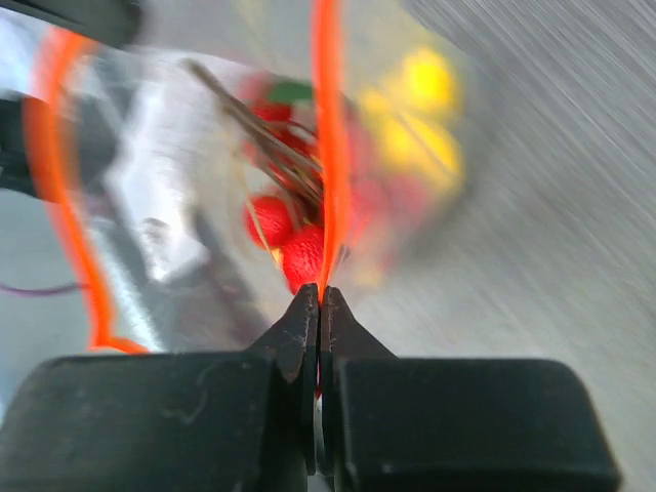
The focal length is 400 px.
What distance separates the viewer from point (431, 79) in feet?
1.121

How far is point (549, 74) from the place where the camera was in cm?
30.6

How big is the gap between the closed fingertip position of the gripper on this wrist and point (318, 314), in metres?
0.039

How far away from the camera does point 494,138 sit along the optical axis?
0.324 metres

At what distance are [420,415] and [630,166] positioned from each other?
339mm

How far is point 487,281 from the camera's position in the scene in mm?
330

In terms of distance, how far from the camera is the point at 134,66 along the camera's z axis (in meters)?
0.471

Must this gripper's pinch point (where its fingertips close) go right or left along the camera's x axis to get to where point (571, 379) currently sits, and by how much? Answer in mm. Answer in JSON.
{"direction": "right", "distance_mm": 24}

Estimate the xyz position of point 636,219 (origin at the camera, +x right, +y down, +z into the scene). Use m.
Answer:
(0.222, -0.019, 0.288)

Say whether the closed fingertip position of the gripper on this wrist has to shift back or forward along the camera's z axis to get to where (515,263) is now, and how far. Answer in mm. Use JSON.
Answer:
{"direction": "forward", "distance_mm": 172}

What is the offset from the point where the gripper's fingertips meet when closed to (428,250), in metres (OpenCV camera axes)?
(0.089, -0.014, 0.199)

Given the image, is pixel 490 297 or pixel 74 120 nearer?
pixel 490 297

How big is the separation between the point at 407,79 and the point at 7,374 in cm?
70.7

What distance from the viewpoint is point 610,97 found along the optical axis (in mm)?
291

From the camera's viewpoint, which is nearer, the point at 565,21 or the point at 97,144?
the point at 565,21

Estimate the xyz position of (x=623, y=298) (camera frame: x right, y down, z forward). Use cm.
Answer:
(21.7, 3.9, 29.2)

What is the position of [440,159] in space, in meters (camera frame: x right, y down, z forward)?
(0.094, -0.073, 0.341)

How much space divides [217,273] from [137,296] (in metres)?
0.125

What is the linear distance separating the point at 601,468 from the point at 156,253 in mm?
494

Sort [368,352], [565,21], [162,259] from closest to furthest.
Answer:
[368,352], [565,21], [162,259]

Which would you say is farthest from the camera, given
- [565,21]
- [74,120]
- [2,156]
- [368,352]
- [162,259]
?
[74,120]

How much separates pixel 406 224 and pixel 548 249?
0.375ft

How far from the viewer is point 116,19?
0.137m

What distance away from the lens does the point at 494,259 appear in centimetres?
32.7

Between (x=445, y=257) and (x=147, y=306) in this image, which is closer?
(x=445, y=257)

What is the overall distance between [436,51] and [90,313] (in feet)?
1.692

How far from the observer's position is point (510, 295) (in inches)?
12.72
